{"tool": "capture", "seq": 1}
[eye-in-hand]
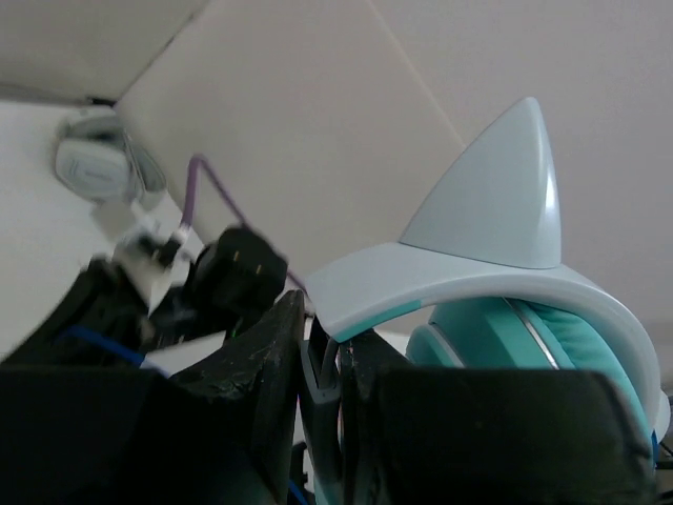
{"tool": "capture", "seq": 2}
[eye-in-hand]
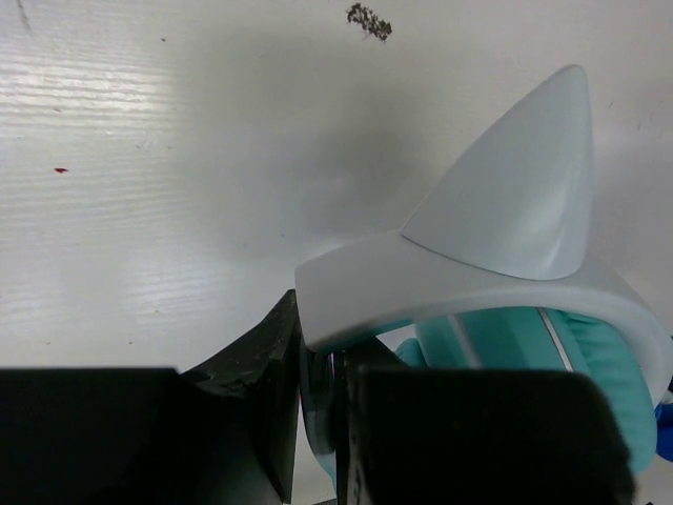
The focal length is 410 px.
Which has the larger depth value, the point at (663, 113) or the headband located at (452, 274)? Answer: the point at (663, 113)
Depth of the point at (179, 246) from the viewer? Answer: roughly 252 mm
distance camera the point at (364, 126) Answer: roughly 260 mm
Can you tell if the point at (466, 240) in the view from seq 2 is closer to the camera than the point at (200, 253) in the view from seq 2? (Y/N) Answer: Y
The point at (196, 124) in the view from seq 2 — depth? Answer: roughly 231 mm
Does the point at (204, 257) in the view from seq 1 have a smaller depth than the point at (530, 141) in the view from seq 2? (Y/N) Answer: N
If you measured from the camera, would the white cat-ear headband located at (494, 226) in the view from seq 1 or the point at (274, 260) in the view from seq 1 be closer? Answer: the white cat-ear headband located at (494, 226) in the view from seq 1
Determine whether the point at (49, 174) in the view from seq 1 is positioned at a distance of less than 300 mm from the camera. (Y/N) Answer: N
